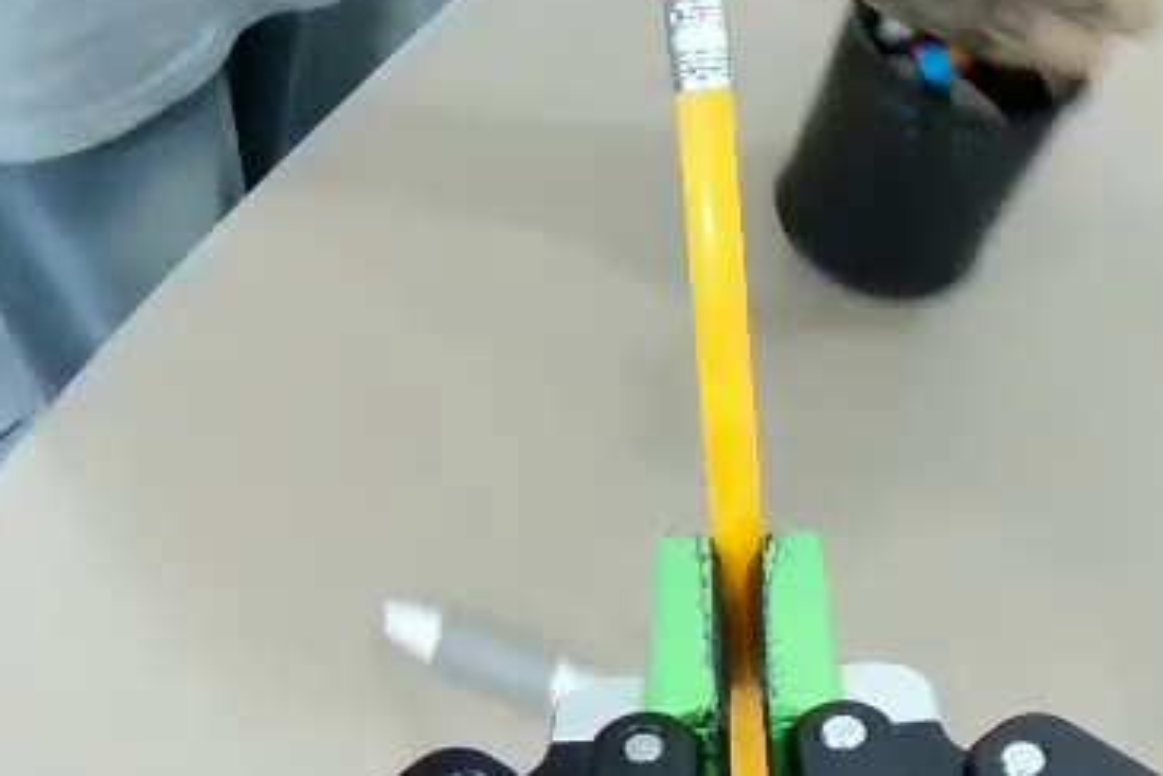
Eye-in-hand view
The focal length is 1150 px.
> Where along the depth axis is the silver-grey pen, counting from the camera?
29.9 cm
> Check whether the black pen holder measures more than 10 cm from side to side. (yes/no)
no
